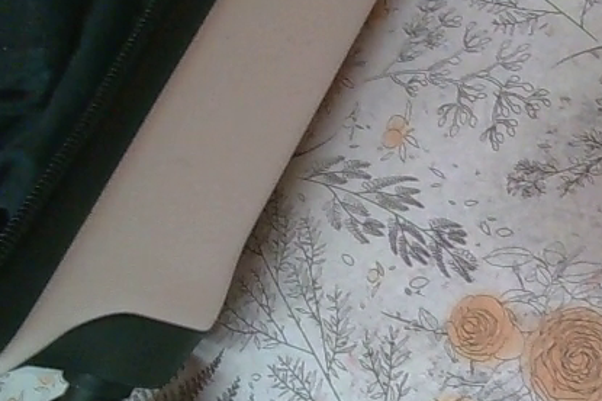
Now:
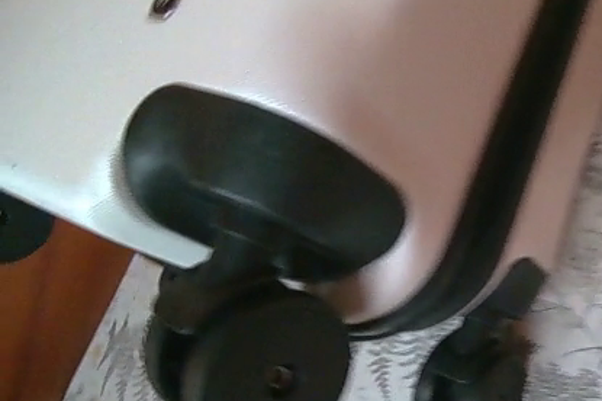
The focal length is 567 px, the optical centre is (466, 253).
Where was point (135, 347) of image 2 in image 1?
out of view
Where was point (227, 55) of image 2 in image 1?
out of view
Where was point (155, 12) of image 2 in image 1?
out of view
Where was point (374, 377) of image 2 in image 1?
out of view
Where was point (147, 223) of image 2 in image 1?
out of view
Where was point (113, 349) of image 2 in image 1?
out of view
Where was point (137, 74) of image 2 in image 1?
out of view
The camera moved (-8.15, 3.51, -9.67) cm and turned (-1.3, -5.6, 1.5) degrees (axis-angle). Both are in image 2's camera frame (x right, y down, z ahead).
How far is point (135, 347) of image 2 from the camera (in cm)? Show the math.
In image 1: out of view, so can't triangulate
Depth ≈ 51.6 cm
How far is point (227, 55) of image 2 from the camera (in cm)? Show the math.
In image 1: out of view, so can't triangulate
Depth ≈ 17.4 cm
